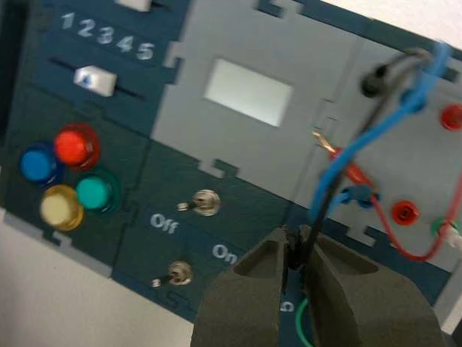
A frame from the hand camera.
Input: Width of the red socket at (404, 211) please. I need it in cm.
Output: 1.4 centimeters
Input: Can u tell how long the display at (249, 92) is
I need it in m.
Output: 0.051 meters
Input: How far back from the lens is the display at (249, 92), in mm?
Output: 190 millimeters
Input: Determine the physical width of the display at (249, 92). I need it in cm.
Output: 2.5 centimeters
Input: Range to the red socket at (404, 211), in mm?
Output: 180 millimeters
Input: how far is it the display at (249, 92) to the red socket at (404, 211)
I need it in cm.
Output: 11.2 centimeters
